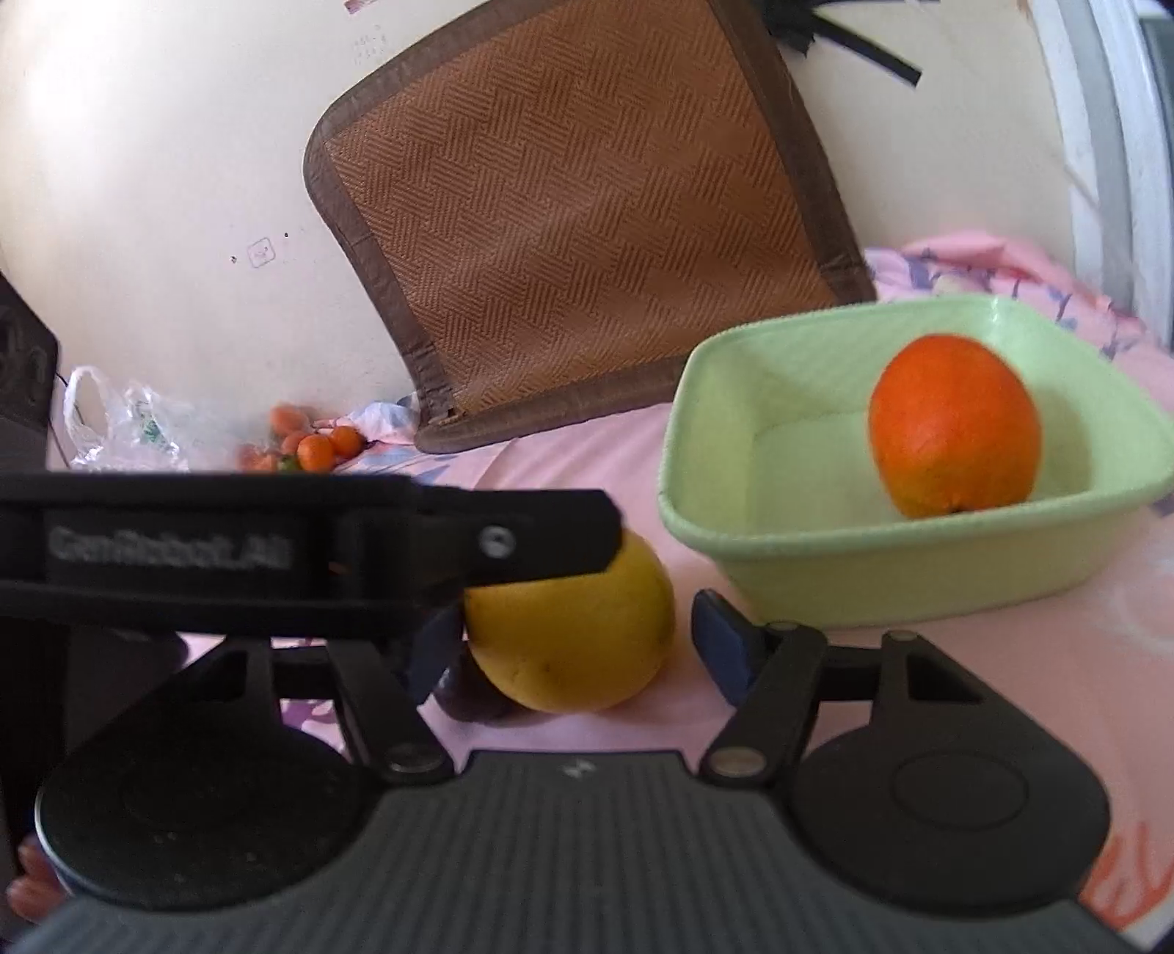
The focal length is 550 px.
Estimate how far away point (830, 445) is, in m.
0.229
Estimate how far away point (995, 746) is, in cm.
4.8
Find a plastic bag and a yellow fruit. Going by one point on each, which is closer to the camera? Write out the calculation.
Plastic bag: pixel (152, 432), depth ≈ 45.1 cm
Yellow fruit: pixel (572, 643), depth ≈ 12.8 cm
Depths: 12.8 < 45.1
Closer to the camera: yellow fruit
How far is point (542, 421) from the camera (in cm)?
37.1
